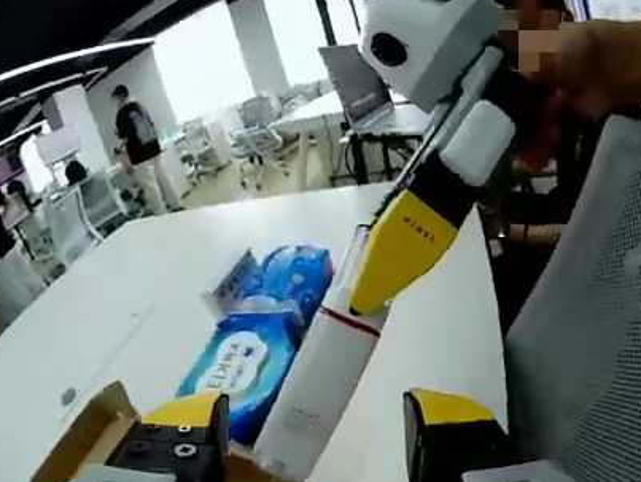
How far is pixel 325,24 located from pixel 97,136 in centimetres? Around 668cm.
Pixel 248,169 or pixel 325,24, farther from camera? Pixel 248,169.
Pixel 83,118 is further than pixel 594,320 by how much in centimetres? Around 496cm.
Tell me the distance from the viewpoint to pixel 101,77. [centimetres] Around 519cm.
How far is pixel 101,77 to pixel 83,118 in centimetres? Around 94cm.
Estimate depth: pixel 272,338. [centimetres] Around 38cm.
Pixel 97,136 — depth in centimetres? Around 551cm.
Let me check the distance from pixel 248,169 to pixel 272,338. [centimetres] Around 418cm.
